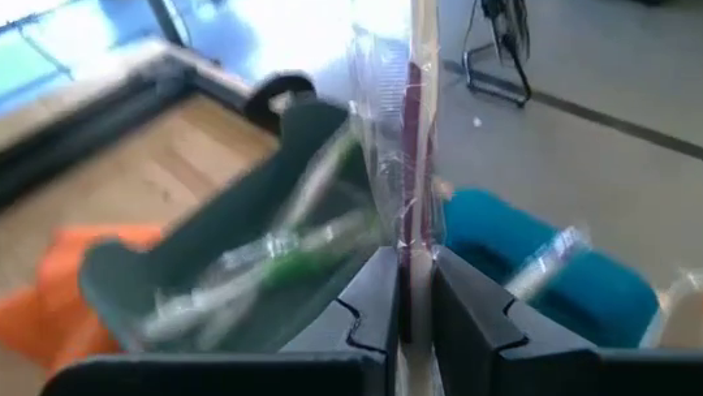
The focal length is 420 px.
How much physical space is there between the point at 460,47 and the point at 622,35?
2.577 feet

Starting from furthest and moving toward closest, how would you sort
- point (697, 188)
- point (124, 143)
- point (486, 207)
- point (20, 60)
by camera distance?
point (20, 60)
point (697, 188)
point (124, 143)
point (486, 207)

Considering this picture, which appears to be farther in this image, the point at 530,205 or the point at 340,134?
the point at 530,205

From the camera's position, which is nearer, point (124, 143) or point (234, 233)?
point (234, 233)

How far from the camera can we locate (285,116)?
0.334m

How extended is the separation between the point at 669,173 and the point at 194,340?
1618mm

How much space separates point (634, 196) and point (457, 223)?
1.359 metres

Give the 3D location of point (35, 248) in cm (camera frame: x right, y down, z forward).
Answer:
(-27.2, 4.3, 37.9)

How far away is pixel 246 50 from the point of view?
2.320m

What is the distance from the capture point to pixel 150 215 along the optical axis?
383 mm

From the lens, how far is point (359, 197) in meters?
0.352

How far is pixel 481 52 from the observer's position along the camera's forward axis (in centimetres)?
197.2

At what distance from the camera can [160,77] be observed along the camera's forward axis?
1.652ft

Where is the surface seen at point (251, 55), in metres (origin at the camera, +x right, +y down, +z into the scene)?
(-0.528, -0.763, 2.270)

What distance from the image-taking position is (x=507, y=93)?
1727 millimetres

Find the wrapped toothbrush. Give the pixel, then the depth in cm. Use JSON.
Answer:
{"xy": [410, 236], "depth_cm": 9.3}

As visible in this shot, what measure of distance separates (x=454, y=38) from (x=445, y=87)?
421mm

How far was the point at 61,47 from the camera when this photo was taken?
2535 millimetres
